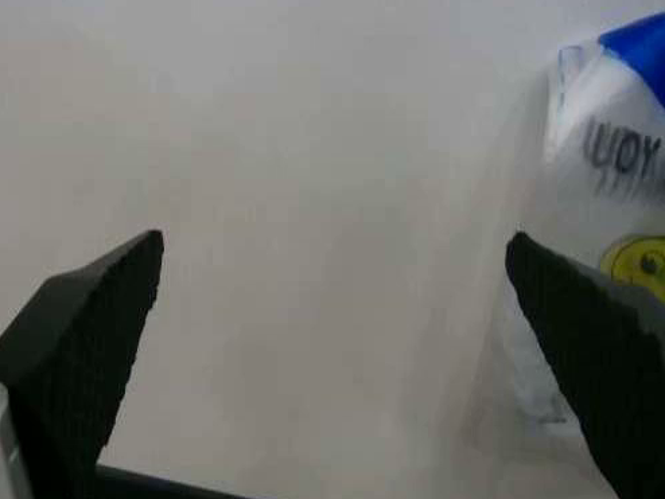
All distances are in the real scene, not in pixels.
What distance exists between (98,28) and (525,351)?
1.603 ft

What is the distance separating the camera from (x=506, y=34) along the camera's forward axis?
43.5 cm

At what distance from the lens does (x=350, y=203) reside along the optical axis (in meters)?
0.467

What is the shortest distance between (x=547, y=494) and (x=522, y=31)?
42.0 centimetres

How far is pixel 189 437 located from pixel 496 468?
1.245ft

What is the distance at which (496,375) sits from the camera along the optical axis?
455mm

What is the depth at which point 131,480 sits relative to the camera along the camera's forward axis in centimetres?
53.5

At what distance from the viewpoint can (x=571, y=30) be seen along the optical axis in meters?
0.438

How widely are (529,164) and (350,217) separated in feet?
0.616

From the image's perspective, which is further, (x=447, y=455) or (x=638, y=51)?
(x=447, y=455)

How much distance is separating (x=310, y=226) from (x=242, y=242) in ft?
0.244

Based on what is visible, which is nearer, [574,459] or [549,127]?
[549,127]

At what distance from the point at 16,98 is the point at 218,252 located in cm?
23.8

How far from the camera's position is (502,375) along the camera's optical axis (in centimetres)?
45.6

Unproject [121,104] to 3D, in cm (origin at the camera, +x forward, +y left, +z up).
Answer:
(42.8, 21.5, 11.1)

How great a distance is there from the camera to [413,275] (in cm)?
49.1

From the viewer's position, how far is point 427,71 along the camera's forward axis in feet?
1.441

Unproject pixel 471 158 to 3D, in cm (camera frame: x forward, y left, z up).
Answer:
(46.3, -14.2, 7.0)

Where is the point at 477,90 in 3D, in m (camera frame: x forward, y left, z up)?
(0.447, -0.142, 0.118)

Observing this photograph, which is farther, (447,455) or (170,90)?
(447,455)

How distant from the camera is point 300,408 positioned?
52.4 centimetres
